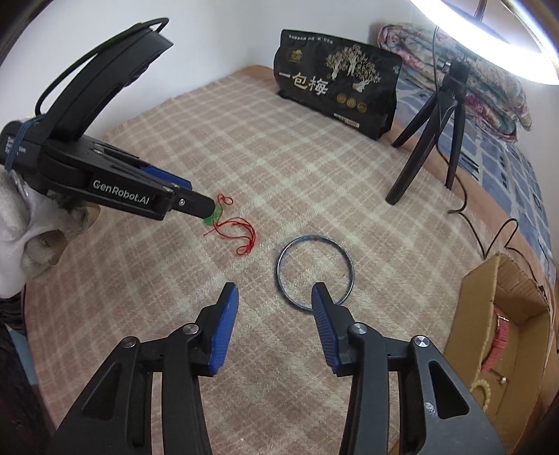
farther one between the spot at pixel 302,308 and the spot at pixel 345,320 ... The spot at pixel 302,308
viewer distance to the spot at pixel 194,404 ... 4.2cm
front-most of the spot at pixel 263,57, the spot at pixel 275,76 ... The spot at pixel 275,76
